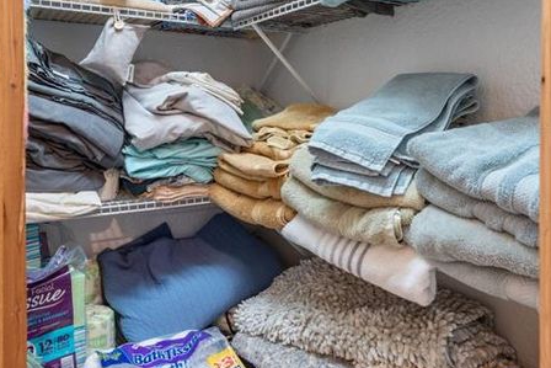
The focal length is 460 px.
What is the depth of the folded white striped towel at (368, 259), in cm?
88.1
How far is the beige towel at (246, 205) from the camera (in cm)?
123.9
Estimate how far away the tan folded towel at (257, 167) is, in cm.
122.5
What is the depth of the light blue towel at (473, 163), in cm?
71.2
